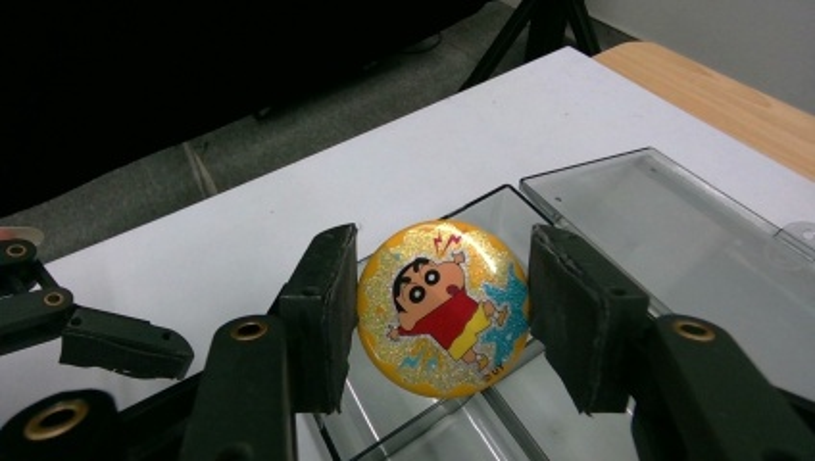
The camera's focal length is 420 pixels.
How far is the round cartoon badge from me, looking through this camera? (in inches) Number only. 3.4
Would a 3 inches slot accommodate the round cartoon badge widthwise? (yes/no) Yes
